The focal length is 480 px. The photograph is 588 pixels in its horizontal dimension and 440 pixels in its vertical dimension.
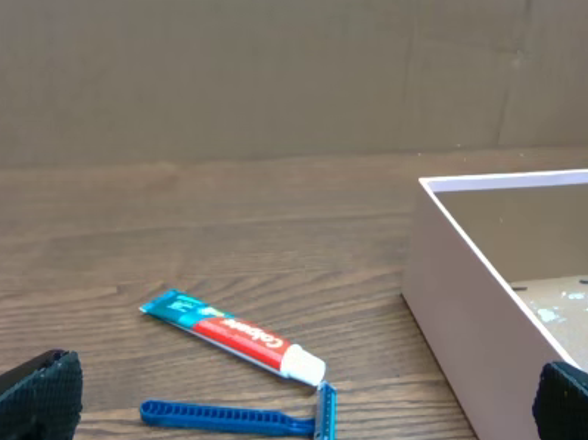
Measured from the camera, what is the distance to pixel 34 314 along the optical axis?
363 millimetres

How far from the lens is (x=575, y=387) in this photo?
81 millimetres

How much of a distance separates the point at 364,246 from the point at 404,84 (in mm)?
255

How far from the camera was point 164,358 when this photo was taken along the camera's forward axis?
326 millimetres

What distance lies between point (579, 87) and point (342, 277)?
46.5 centimetres

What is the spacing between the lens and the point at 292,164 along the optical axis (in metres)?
0.60

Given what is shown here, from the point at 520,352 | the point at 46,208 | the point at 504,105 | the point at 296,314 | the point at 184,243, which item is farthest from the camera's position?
the point at 504,105

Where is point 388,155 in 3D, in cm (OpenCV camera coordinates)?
(12.6, -8.6, 63.2)

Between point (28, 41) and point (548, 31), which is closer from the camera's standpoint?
point (28, 41)

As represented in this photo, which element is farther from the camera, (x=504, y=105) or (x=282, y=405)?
(x=504, y=105)

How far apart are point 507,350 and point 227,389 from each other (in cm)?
16.9

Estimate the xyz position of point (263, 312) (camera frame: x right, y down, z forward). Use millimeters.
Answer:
(-23, 71, 368)

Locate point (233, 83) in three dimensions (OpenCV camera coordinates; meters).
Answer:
(-0.071, -0.163, 0.566)

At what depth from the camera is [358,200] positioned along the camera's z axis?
0.52m

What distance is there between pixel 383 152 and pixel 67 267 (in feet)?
1.34

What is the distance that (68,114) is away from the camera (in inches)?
22.11

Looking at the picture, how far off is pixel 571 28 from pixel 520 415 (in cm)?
54.3

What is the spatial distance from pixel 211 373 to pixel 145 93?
1.208 ft

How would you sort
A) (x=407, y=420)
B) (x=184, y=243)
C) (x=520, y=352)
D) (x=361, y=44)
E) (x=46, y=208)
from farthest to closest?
(x=361, y=44) → (x=46, y=208) → (x=184, y=243) → (x=407, y=420) → (x=520, y=352)

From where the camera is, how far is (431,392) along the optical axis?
30.2 centimetres

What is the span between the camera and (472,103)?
61.7 centimetres

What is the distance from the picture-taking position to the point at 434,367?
319 mm

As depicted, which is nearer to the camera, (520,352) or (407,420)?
(520,352)
